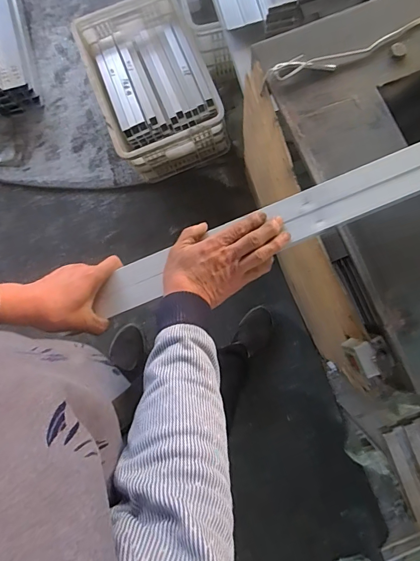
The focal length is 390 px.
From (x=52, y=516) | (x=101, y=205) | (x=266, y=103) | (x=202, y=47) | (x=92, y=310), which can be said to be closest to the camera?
(x=52, y=516)

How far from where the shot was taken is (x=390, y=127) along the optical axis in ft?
1.840

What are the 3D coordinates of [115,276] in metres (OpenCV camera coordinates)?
(-0.131, -0.010, 0.571)

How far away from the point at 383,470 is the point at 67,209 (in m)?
1.311

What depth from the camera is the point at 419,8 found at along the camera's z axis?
555 millimetres

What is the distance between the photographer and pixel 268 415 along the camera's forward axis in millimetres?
1241

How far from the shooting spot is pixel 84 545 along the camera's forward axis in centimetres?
22.3

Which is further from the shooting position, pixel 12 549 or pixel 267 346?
pixel 267 346

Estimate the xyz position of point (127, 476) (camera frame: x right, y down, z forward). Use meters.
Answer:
(-0.067, 0.162, 0.362)

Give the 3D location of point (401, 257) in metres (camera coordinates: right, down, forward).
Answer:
(0.287, -0.037, 0.558)

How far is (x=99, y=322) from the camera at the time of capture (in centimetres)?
56.2

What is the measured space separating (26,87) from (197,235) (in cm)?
117.2

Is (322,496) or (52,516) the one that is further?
(322,496)

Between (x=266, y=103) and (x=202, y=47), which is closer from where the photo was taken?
(x=266, y=103)

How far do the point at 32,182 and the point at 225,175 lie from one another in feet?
2.233

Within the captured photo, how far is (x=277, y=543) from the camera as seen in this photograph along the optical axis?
122.3 centimetres

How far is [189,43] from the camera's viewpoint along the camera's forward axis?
1.107 meters

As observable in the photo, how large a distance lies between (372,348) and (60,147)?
1280 mm

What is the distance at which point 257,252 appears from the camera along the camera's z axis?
50.6 cm

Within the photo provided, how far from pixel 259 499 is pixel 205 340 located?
3.142ft

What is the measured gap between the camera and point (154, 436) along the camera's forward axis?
38.1cm

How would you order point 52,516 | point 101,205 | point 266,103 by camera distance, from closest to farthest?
point 52,516 → point 266,103 → point 101,205

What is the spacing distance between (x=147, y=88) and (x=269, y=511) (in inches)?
52.65
